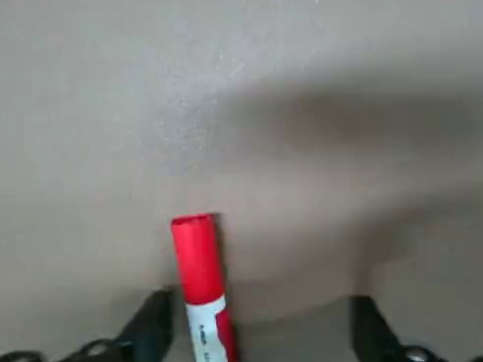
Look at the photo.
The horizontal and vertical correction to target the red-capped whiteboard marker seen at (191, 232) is 2.3 centimetres to the left and 3.6 centimetres up.
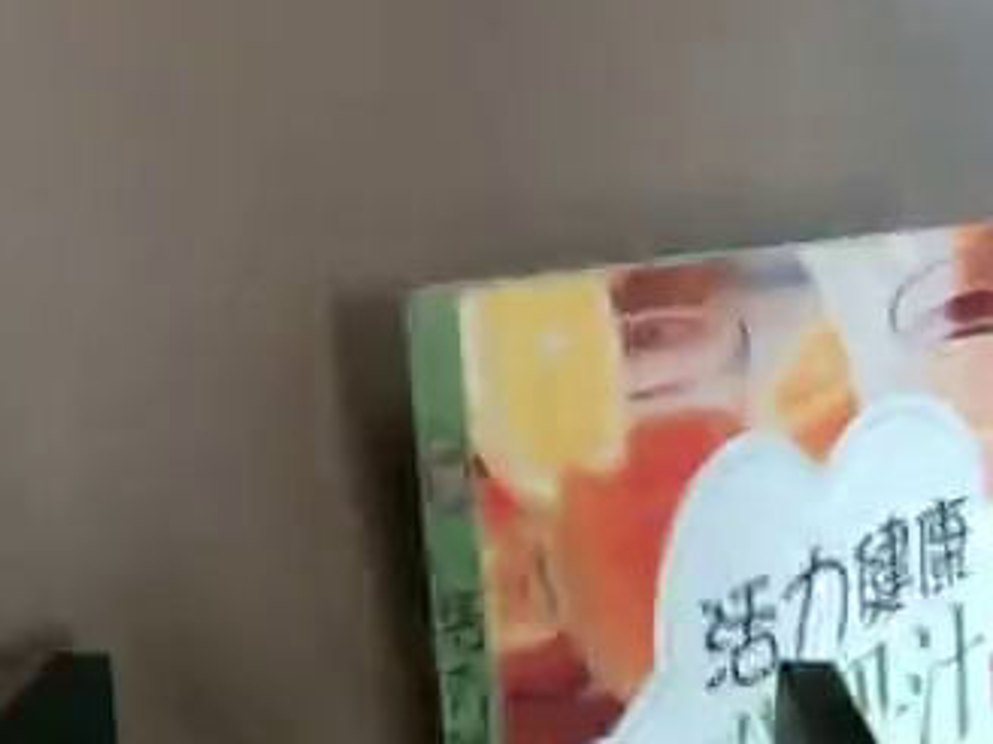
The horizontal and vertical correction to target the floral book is 4.0 centimetres to the right and 1.9 centimetres up.
